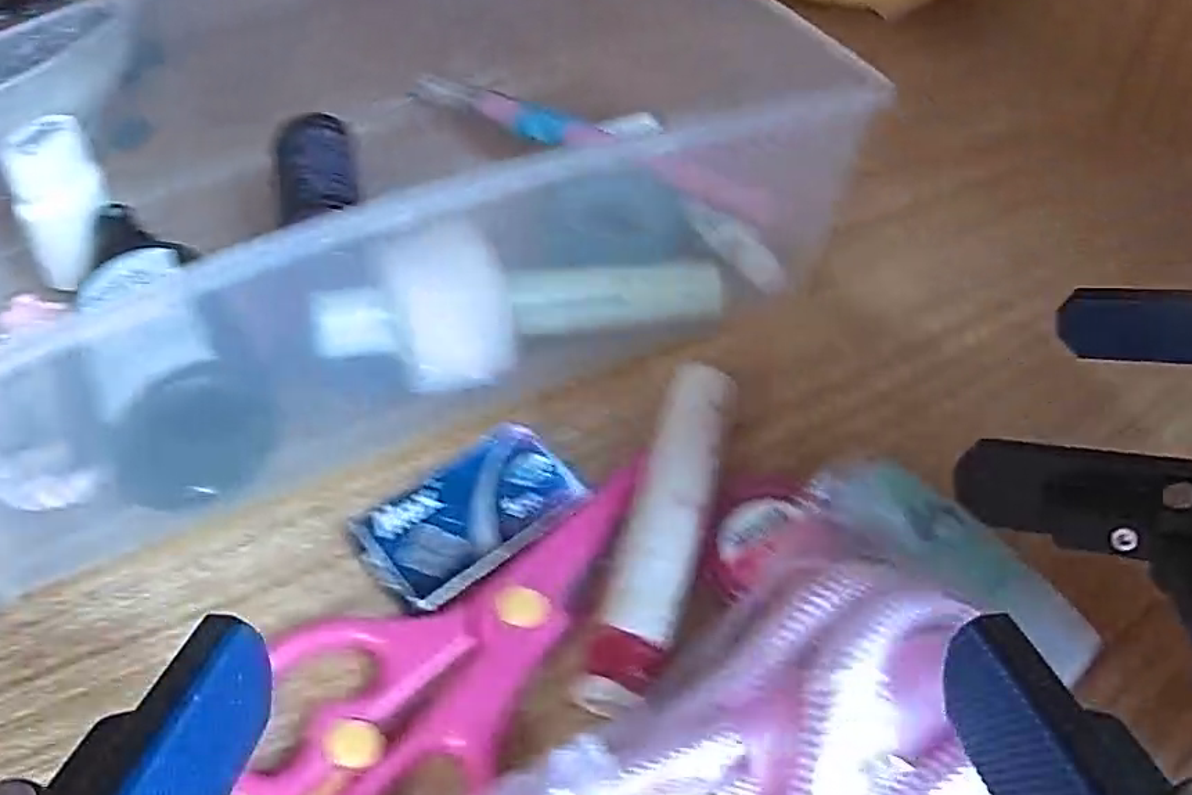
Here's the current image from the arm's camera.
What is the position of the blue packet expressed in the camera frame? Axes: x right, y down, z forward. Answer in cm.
(-3.1, 2.9, 18.6)

